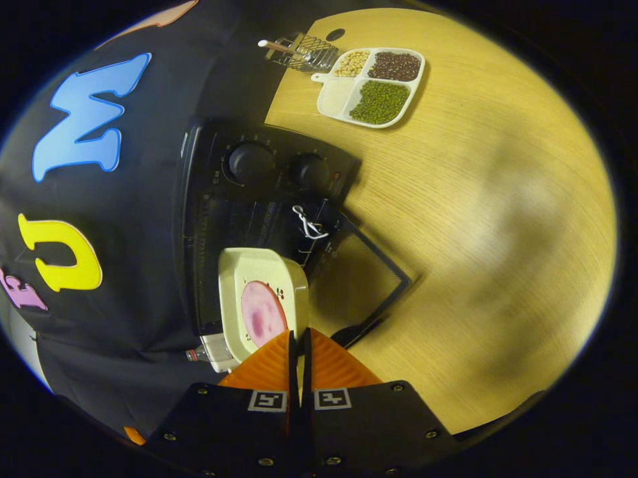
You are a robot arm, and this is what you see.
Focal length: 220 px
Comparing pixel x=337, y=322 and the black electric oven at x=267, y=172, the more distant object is pixel x=337, y=322.
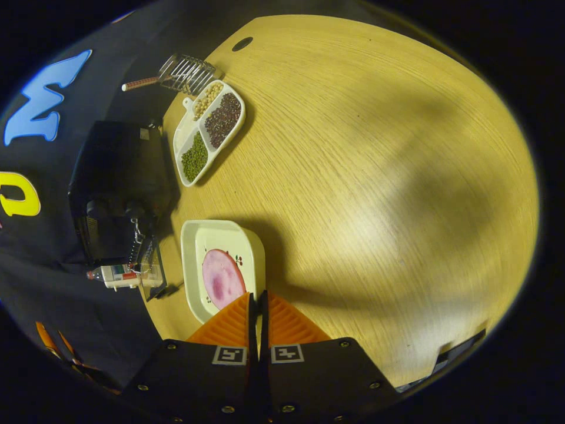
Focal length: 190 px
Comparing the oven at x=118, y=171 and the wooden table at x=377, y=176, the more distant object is the oven.
